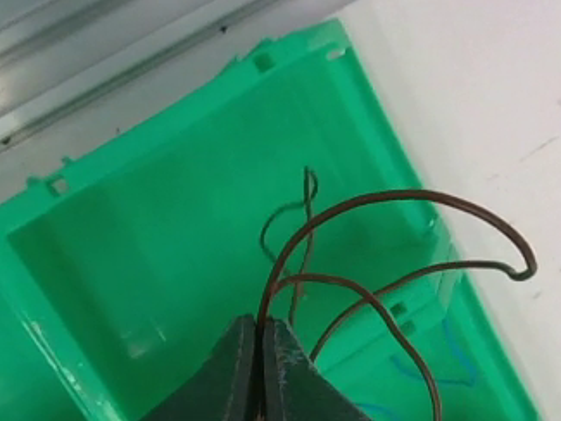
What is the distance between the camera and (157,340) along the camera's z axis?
329mm

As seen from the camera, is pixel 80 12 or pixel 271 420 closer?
pixel 271 420

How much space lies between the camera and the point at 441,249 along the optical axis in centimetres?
32.4

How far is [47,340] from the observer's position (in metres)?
0.24

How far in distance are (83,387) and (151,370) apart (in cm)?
8.6

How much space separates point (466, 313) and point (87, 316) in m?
0.18

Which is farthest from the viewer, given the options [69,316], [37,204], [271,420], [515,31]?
[515,31]

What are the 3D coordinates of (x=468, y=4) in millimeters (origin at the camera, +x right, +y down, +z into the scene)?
(98, -107, 362)

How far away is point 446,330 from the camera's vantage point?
0.34m

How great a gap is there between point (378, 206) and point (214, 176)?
0.08 meters

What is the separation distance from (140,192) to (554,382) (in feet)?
0.85

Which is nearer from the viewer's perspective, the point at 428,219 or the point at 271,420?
the point at 271,420

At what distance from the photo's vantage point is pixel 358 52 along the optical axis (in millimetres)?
349

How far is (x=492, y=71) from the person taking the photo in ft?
1.21

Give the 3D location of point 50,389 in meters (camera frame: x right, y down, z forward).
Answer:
(-0.111, 0.086, 0.319)

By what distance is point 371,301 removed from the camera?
11.11 inches

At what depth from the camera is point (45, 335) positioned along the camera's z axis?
241 mm

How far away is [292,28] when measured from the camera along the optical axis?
34.7 cm

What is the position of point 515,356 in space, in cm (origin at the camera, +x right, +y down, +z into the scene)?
(13.3, 8.3, 38.1)

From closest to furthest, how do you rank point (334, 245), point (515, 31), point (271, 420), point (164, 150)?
point (271, 420) < point (164, 150) < point (334, 245) < point (515, 31)

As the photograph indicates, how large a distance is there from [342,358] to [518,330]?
0.16m

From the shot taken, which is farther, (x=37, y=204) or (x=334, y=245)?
(x=334, y=245)

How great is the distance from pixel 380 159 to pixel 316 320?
8.4cm
